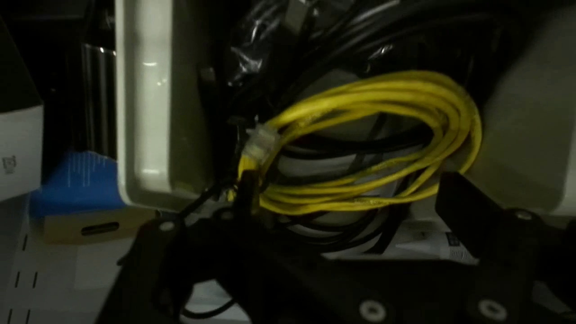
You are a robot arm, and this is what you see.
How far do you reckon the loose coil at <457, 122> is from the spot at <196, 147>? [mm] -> 144 mm
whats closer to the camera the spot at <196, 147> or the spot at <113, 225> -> the spot at <196, 147>
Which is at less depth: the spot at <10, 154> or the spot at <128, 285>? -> the spot at <128, 285>
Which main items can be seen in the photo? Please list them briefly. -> Yellow cable, black cables, pale bin, white box, black gripper
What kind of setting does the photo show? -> A dim, cluttered storage area
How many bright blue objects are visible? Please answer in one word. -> One
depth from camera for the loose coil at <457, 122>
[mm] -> 184 mm
